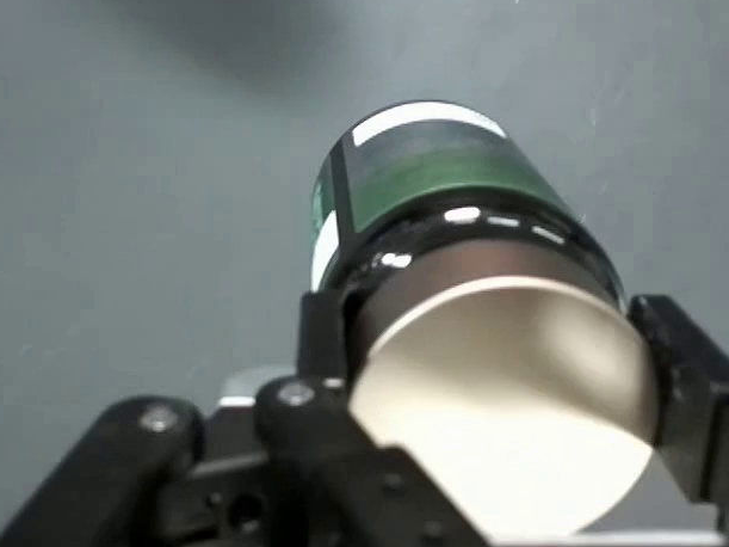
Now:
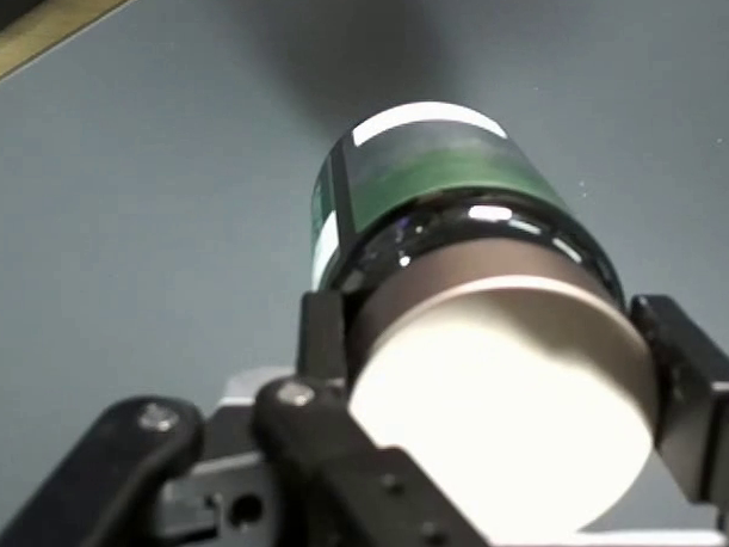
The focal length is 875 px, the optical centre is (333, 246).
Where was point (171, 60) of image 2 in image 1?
out of view
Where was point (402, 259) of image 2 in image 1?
moved
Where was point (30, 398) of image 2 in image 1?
out of view
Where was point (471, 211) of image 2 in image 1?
moved
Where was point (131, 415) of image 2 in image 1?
on the gripper
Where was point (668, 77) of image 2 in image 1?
out of view
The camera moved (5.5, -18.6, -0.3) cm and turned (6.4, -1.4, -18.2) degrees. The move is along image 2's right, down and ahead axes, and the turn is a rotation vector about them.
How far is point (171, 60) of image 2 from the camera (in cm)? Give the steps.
Match in image 1: out of view, so can't triangulate
Depth ≈ 33.4 cm
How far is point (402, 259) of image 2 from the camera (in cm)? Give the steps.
Match in image 1: it moved, so can't triangulate
Depth ≈ 15.6 cm
